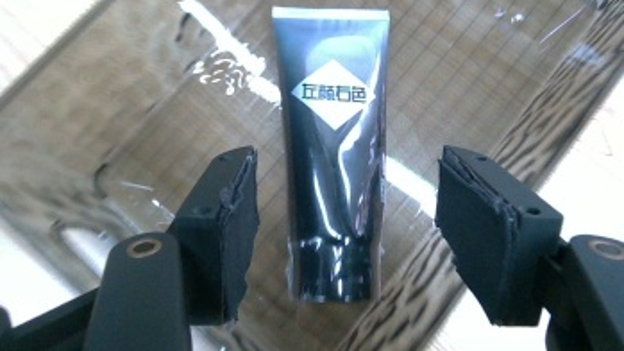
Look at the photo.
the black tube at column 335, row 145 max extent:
0.139m
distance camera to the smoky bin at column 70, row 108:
0.156m
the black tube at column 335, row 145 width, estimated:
0.045m
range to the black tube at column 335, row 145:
0.174m
